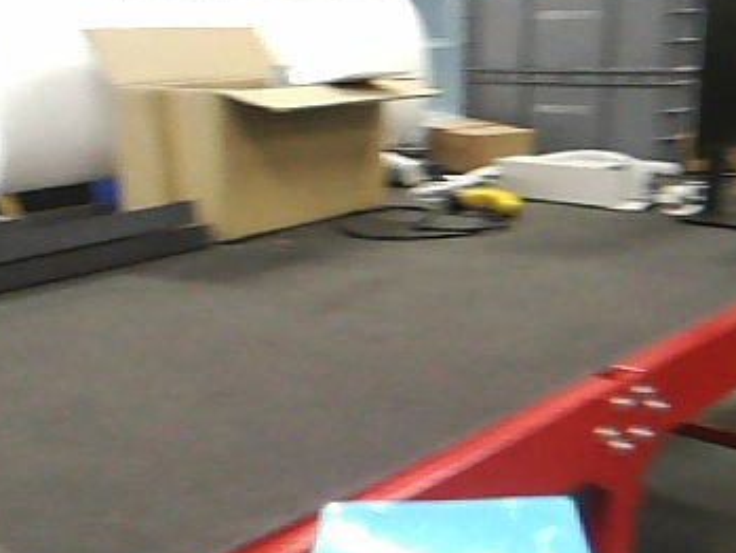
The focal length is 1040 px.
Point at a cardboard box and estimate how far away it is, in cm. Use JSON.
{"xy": [264, 155], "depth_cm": 180.4}
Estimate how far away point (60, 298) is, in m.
1.478
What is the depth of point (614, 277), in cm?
149.9
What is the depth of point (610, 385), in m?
1.091
